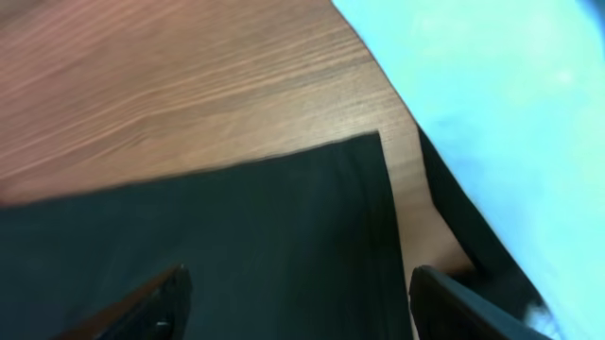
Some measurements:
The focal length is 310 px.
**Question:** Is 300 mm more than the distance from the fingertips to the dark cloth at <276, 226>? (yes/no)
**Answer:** Yes

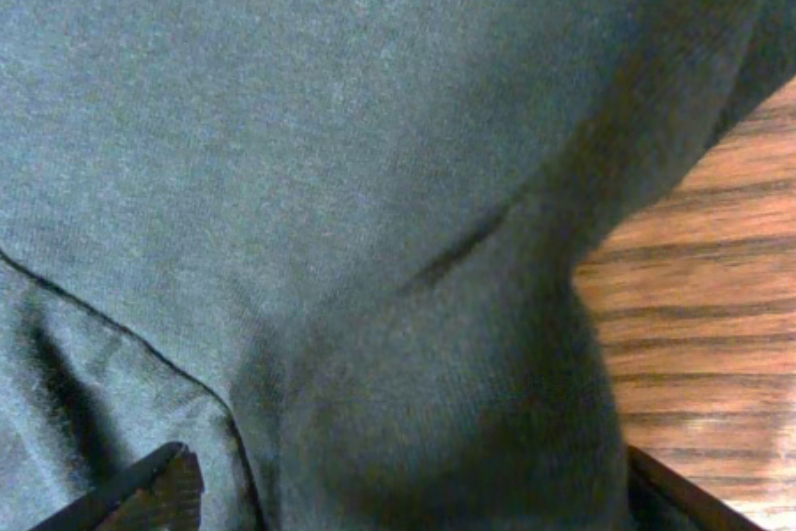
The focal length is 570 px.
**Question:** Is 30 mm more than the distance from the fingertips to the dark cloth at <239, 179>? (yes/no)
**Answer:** No

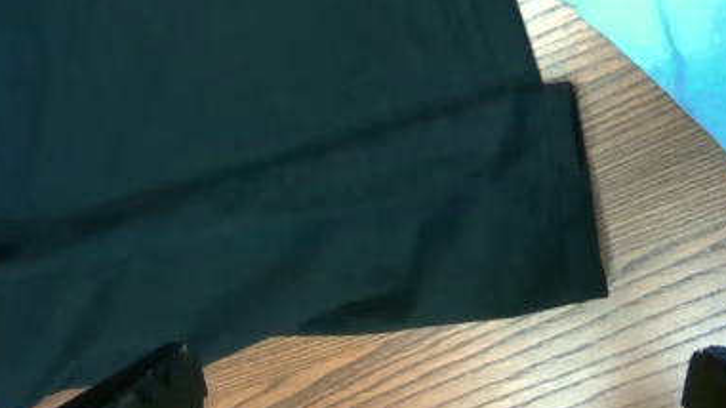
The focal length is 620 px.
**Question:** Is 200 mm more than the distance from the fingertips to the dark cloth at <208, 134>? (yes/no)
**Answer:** No

